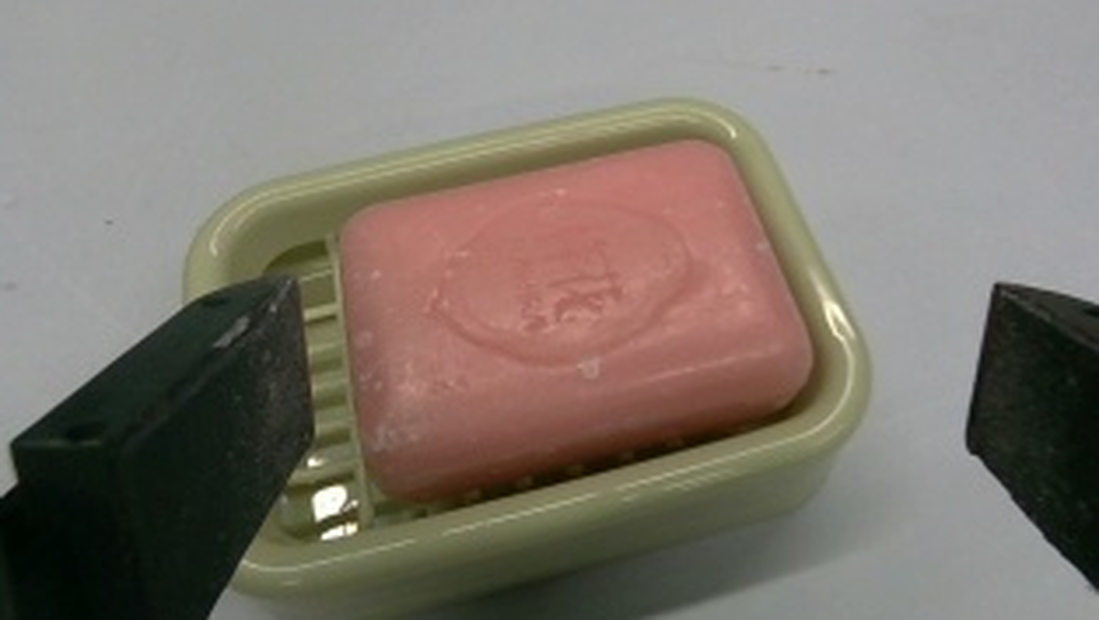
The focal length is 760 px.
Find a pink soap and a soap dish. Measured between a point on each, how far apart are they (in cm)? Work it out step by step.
Pink soap: at (575, 331), depth ≈ 12.7 cm
Soap dish: at (358, 558), depth ≈ 12.1 cm
Difference across the image ≈ 5.0 cm
Depth difference = 12.7 − 12.1 = 0.6 cm
Distance = √(difference across the image² + depth difference²) = √(5.0² + 0.6²) = 5.0 cm
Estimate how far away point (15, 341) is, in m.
0.179
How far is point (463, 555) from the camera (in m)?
0.124
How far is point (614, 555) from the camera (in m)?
0.144
